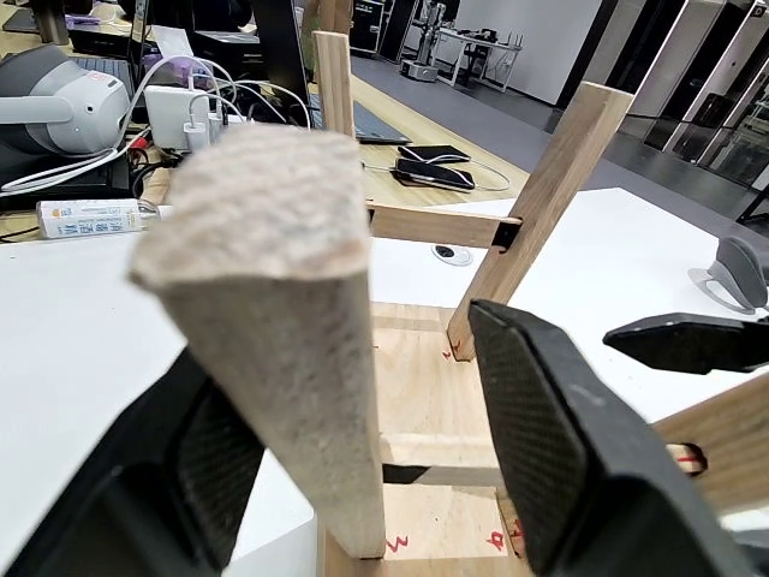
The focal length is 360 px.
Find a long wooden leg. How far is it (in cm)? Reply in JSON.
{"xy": [596, 111], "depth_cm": 20.5}
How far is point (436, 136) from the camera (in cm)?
97.7
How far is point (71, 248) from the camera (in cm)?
34.8
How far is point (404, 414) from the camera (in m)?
0.284
